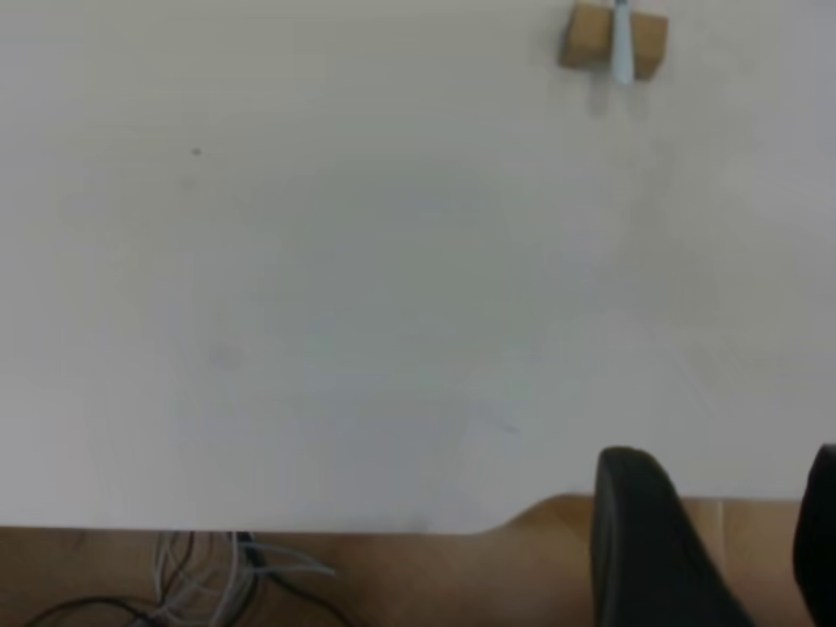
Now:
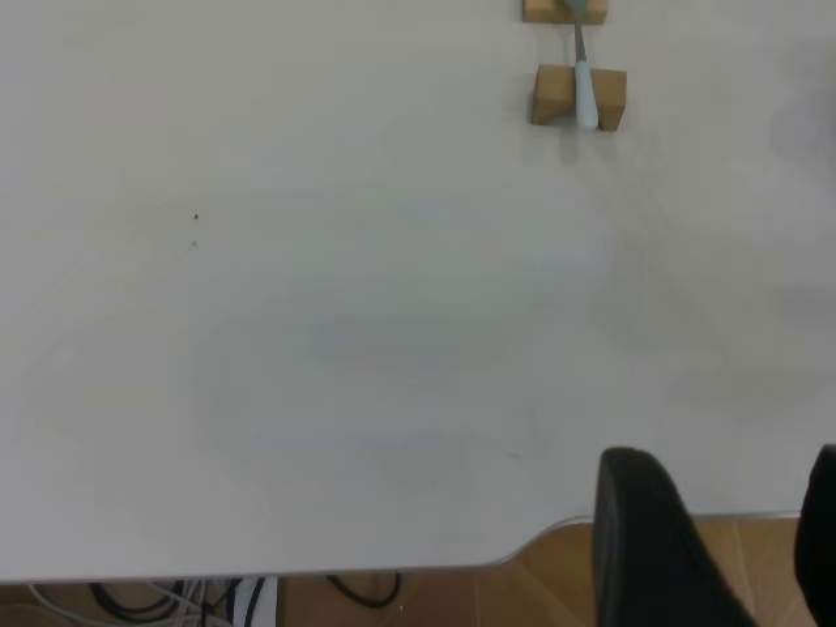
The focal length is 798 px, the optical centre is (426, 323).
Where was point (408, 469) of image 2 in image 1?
[408, 435]
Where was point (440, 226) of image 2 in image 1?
[456, 178]
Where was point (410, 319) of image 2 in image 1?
[419, 278]
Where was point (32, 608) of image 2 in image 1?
hidden
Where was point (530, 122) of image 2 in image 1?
[560, 63]
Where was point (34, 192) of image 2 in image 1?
[29, 112]
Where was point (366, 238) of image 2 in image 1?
[378, 186]
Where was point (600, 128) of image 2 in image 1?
[635, 79]
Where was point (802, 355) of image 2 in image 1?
[815, 342]
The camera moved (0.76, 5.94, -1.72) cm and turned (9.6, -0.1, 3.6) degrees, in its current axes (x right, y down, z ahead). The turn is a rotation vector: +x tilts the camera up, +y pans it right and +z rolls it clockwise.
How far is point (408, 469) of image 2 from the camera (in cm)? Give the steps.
In image 1: (408, 435)
Lens distortion: small
Corrected for the turn = (408, 435) rotated by (-9.6, 0.1, -3.6) degrees = (420, 577)
Shift in y = 577 − 469 = 108 px
Pixels from centre = 577 − 323 = 254 px
Depth = (focal length × move down − pixels from centre × move ahead) / shift = (798 × 5.94 − 254 × (-1.72)) / 108 = (4740.12 − (-436.88)) / 108 = 5177 / 108 = 47.9 cm
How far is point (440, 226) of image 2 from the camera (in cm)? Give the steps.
In image 1: (456, 178)
Lens distortion: small
Corrected for the turn = (456, 178) rotated by (-9.6, 0.1, -3.6) degrees = (452, 312)
Shift in y = 312 − 226 = 86 px
Pixels from centre = 312 − 323 = -11 px
Depth = (focal length × move down − pixels from centre × move ahead) / shift = (798 × 5.94 − (-11) × (-1.72)) / 86 = (4740.12 − 18.92) / 86 = 4721.2 / 86 = 54.9 cm
